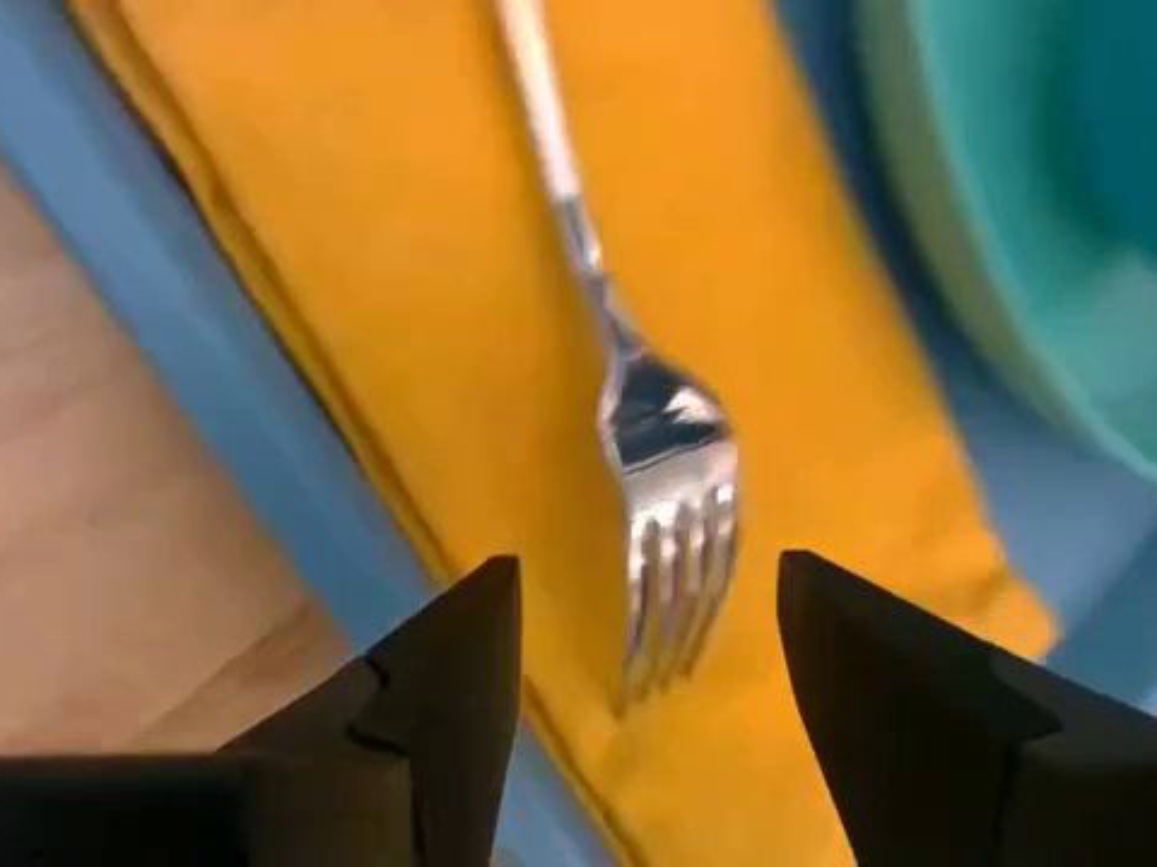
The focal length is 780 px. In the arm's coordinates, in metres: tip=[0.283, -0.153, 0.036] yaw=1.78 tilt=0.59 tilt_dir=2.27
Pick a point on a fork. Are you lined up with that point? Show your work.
Fork: at (664, 429)
Where the gripper would land: (544, 541)
Error right in the picture: about 0.014 m
Error up in the picture: about 0.018 m
Picture right, in the arm's axes = (cos(yaw), sin(yaw)) = (cos(1.78), sin(1.78)) = (-0.208, 0.978)
Picture up, in the arm's axes = (-sin(yaw), cos(yaw)) = (-0.978, -0.208)
Move = error right * picture right + error up * picture up = 0.014 * (-0.208, 0.978) + 0.018 * (-0.978, -0.208) = (-0.021, 0.010) m
Goal = tip + move = (0.283, -0.153) + (-0.021, 0.010) = (0.262, -0.143) m
Distance to move = sqrt((-0.021)^2 + 0.010^2) = 0.023 m
Lined up (within 0.02 m)? 0.023 >= 0.02, so no
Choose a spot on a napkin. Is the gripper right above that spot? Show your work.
Napkin: at (331, 107)
Where the gripper would land: (544, 541)
Error right in the picture: about -0.034 m
Error up in the picture: about 0.068 m
Picture right, in the arm's axes = (cos(yaw), sin(yaw)) = (cos(1.78), sin(1.78)) = (-0.208, 0.978)
Picture up, in the arm's axes = (-sin(yaw), cos(yaw)) = (-0.978, -0.208)
Move = error right * picture right + error up * picture up = -0.034 * (-0.208, 0.978) + 0.068 * (-0.978, -0.208) = (-0.059, -0.047) m
Goal = tip + move = (0.283, -0.153) + (-0.059, -0.047) = (0.224, -0.200) m
Distance to move = sqrt((-0.059)^2 + (-0.047)^2) = 0.075 m
Lined up (within 0.02 m)? 0.075 >= 0.02, so no
